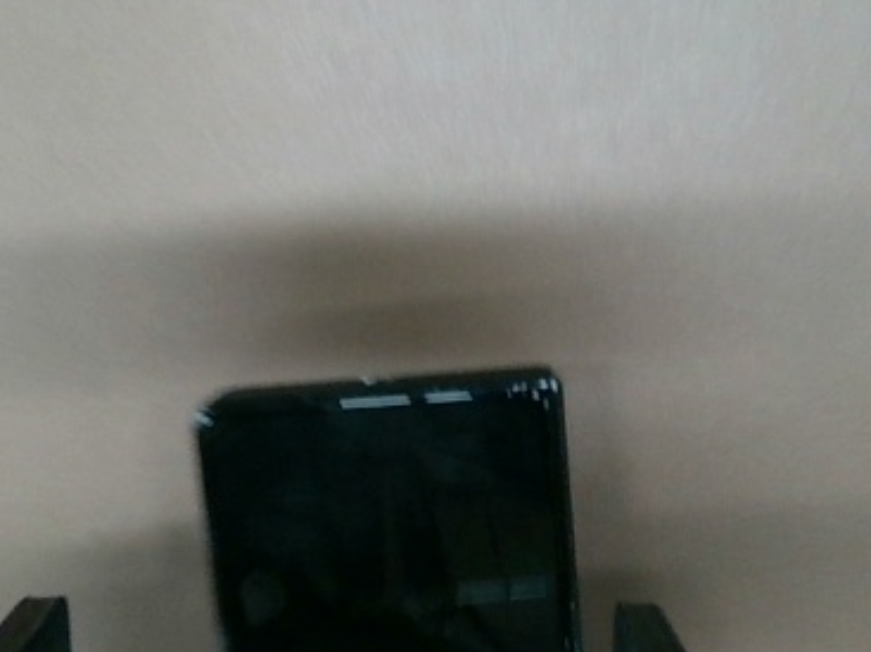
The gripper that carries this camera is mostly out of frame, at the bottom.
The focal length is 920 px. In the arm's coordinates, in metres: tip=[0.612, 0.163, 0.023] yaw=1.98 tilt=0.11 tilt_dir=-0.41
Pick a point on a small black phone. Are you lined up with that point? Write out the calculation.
Small black phone: at (390, 525)
Where the gripper would land: (351, 594)
Error right in the picture ≈ 0.007 m
Error up in the picture ≈ 0.014 m
Picture right, in the arm's axes = (cos(yaw), sin(yaw)) = (cos(1.98), sin(1.98)) = (-0.398, 0.917)
Picture up, in the arm's axes = (-sin(yaw), cos(yaw)) = (-0.917, -0.398)
Move = error right * picture right + error up * picture up = 0.007 * (-0.398, 0.917) + 0.014 * (-0.917, -0.398) = (-0.016, 0.001) m
New position = tip + move = (0.612, 0.163) + (-0.016, 0.001) = (0.596, 0.164) m
Distance to move = sqrt((-0.016)^2 + 0.001^2) = 0.016 m
Lined up (within 0.02 m)? 0.016 < 0.02, so yes
